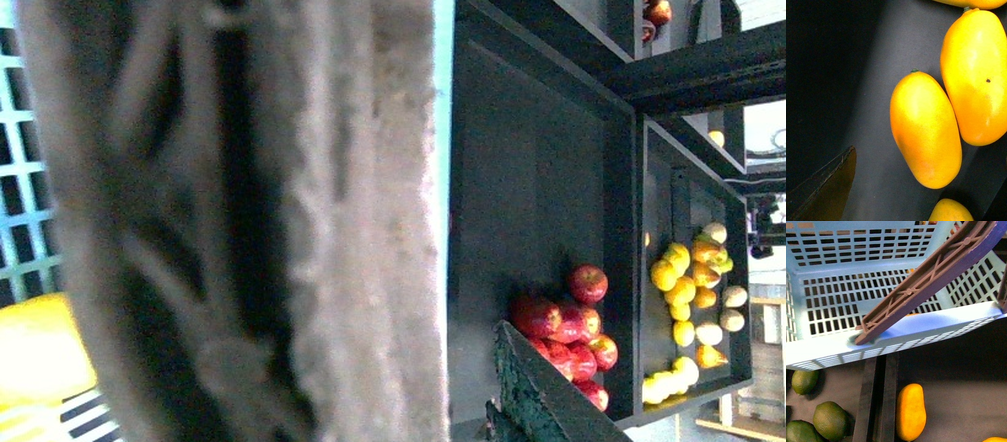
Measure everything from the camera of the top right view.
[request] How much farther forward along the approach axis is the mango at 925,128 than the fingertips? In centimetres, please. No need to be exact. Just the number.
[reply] 4
